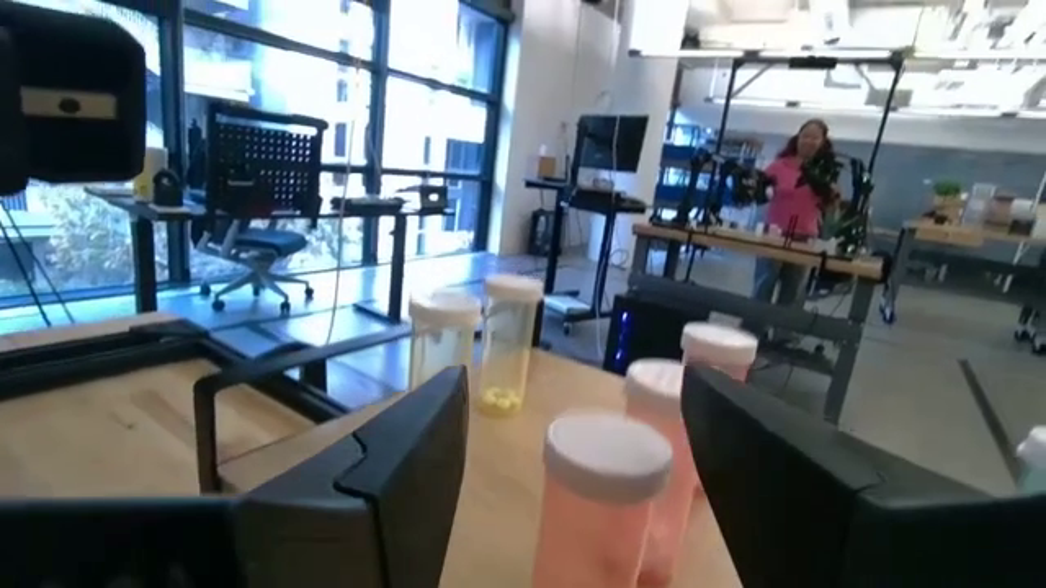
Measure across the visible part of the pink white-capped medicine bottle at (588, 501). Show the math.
Physical size ≈ 2.2 cm
Edges: (543, 497), (650, 507)
Apparent size = √((650 − 543)² + (507 − 497)²) = 107 px
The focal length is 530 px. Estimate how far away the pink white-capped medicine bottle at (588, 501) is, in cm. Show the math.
Depth = focal length × physical size ÷ apparent size = 530 × 2.2 ÷ 107 = 10.9 cm
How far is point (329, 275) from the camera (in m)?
3.850
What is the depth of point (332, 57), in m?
3.731
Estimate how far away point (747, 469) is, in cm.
8.0
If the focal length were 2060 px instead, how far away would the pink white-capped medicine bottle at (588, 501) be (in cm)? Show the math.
Depth = focal length × physical size ÷ apparent size = 2060 × 2.2 ÷ 107 = 42.4 cm
